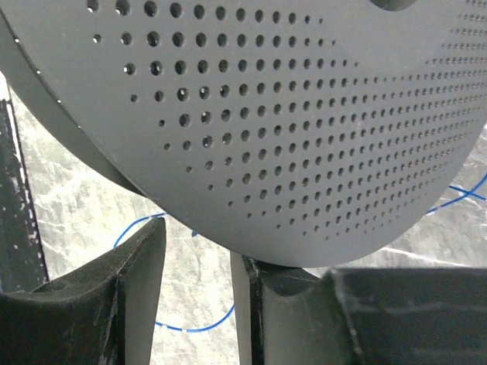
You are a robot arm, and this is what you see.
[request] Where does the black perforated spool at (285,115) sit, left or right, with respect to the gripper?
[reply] right
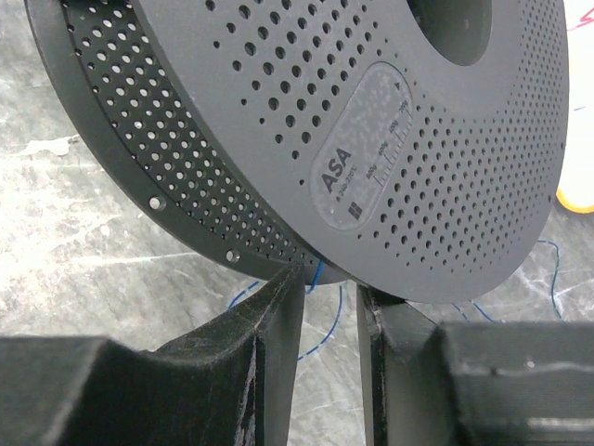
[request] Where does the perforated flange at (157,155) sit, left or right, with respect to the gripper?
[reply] left
